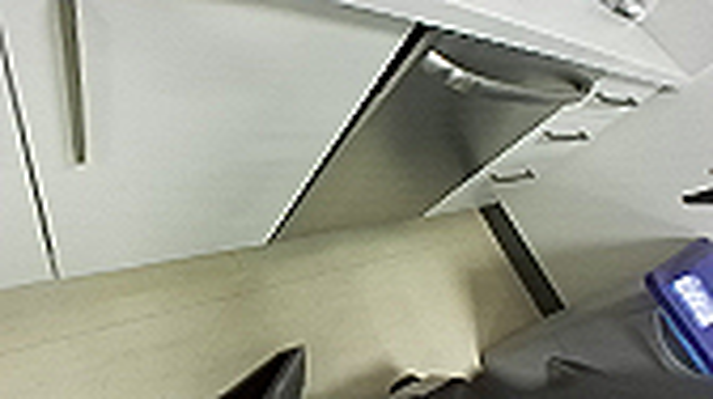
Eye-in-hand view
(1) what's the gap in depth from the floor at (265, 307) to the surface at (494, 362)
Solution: 19.3 cm
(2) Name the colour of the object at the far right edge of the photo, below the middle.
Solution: Blue-purple
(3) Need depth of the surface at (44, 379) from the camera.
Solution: 81.5 cm
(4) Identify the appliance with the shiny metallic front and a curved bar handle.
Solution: It is a stainless steel dishwasher.
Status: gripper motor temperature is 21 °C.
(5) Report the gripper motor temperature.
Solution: 21 °C
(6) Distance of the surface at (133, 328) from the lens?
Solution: 92.7 cm
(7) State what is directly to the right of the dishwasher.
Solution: A stack of white drawers
